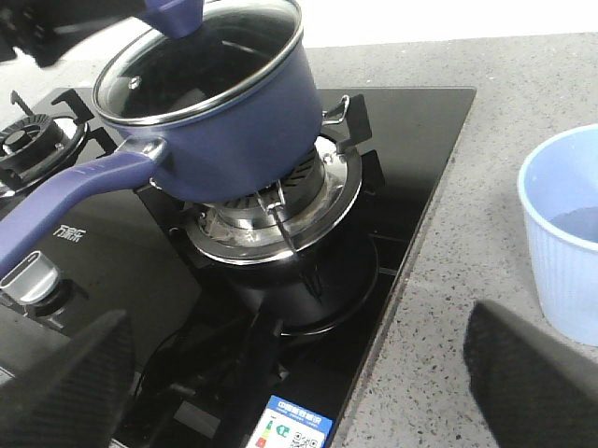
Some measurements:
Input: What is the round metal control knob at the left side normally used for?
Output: Adjusting the burner flame
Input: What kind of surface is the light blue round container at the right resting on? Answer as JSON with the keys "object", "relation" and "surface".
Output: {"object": "light blue container", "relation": "on", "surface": "countertop"}
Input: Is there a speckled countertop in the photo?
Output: Yes, there is a speckled grey countertop.
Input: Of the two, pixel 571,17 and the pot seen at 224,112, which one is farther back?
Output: Pixel 571,17
